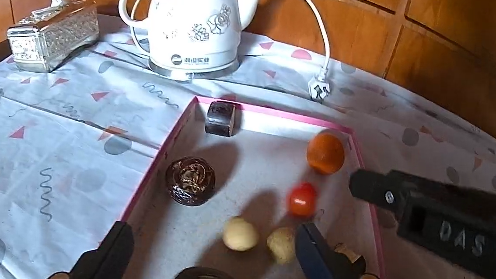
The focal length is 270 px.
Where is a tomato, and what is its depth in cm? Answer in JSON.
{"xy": [304, 195], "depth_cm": 20.7}
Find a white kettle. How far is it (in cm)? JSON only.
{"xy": [194, 22], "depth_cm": 33.9}
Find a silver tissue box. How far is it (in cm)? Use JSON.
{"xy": [41, 40], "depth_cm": 36.8}
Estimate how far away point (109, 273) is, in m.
0.08
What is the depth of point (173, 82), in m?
0.38
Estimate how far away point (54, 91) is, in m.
0.36
